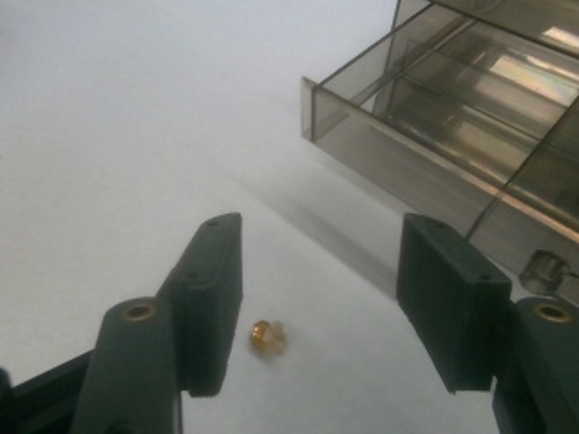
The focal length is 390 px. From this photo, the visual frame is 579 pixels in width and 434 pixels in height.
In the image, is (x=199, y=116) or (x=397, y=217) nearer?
(x=397, y=217)

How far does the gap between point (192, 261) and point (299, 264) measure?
0.318ft

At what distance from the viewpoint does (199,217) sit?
0.18 metres

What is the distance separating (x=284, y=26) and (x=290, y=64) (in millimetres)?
50

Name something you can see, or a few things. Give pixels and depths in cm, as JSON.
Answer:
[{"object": "small brass nut", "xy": [266, 335], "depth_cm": 14.8}, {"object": "smoky plastic drawer box", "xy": [493, 109], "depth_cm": 17.3}]

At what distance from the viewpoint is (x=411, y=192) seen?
142 mm

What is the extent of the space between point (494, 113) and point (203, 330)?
0.16m

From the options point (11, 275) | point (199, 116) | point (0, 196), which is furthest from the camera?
point (199, 116)

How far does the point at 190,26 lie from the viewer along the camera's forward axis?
290 mm

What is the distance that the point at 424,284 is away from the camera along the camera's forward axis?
3.35 inches

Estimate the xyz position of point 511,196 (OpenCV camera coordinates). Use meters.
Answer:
(0.065, -0.006, 0.115)

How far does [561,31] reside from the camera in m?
0.14

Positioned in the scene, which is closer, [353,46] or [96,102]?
[96,102]

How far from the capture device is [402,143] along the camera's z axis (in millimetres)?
128

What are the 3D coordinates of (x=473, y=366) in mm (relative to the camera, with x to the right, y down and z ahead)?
(34, 28, 72)

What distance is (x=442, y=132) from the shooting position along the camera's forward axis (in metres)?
0.20

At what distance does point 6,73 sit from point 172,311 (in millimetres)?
270

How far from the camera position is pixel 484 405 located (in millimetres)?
138
